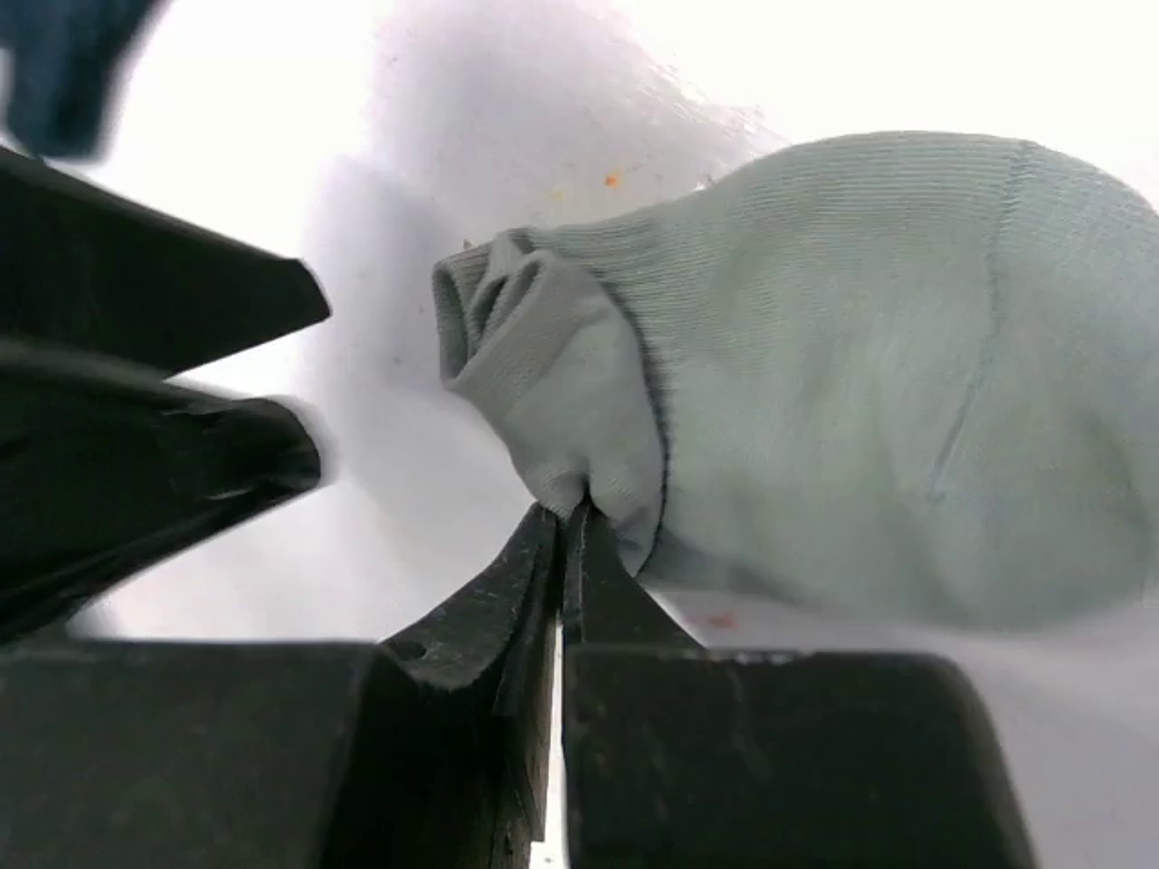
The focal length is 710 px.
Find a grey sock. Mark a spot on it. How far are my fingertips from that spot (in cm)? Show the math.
Where the fingertips would meet: at (568, 519), depth ≈ 14.9 cm
Grey sock: at (852, 364), depth ≈ 11.7 cm
Ahead = object depth - fingertip depth = 11.7 - 14.9 = -3.2 cm
Right of the fingertips ≈ 4.8 cm
Down from the fingertips ≈ -2.9 cm
Distance = √(ahead² + right² + down²) = √((-3.2)² + 4.8² + (-2.9)²) = 6.5 cm
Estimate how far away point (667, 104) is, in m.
0.137
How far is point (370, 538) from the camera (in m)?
0.211
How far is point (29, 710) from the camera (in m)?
0.032
